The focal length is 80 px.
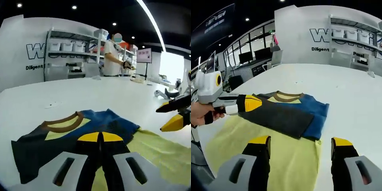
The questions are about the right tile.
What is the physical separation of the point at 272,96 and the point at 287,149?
0.818 ft

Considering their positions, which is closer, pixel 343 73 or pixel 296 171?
pixel 296 171

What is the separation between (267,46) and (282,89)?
371.9cm

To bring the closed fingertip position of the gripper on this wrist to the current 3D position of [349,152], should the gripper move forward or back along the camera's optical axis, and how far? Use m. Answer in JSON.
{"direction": "back", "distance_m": 0.071}

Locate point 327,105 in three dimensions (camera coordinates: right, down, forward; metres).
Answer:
(0.138, 0.034, 0.258)

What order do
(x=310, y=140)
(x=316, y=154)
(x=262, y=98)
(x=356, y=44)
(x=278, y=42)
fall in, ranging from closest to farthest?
(x=316, y=154) → (x=310, y=140) → (x=262, y=98) → (x=356, y=44) → (x=278, y=42)

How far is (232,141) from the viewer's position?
196 mm

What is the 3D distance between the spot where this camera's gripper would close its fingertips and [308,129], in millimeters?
84

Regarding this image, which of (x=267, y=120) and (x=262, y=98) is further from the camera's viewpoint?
(x=262, y=98)

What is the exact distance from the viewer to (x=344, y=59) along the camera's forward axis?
53.24 inches

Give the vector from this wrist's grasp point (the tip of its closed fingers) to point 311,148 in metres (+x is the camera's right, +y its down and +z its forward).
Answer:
(0.022, 0.060, 0.039)

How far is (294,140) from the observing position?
18.5 cm

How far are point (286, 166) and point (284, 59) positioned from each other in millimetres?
2915

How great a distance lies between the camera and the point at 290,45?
7.769ft

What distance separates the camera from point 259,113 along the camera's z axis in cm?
28.9

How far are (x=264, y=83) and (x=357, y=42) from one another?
217.1 centimetres

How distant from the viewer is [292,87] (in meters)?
0.438

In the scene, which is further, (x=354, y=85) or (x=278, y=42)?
(x=278, y=42)

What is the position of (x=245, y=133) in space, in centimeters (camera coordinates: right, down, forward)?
(-13.3, 11.5, 22.3)

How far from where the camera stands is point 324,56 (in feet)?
7.097

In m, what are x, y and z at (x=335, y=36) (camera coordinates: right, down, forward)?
(1.035, -1.403, 1.324)

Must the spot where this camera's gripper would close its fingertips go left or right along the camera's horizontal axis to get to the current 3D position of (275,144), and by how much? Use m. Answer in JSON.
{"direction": "left", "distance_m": 0.063}

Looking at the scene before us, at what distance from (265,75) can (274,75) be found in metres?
0.095

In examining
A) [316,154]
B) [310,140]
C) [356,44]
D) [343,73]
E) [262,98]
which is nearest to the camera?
[316,154]

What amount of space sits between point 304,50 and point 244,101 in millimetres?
2643

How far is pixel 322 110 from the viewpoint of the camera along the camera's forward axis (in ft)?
0.821

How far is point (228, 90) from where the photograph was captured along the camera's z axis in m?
2.669
